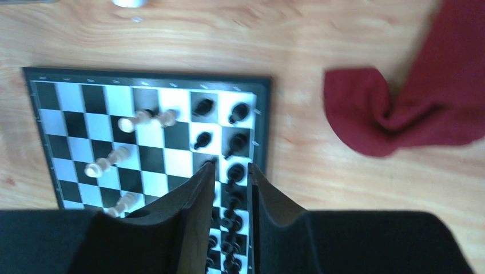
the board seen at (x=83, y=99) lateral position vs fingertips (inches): 7 to the left
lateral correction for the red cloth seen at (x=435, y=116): right
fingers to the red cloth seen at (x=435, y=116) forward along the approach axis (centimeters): 4
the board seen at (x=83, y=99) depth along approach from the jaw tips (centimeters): 12
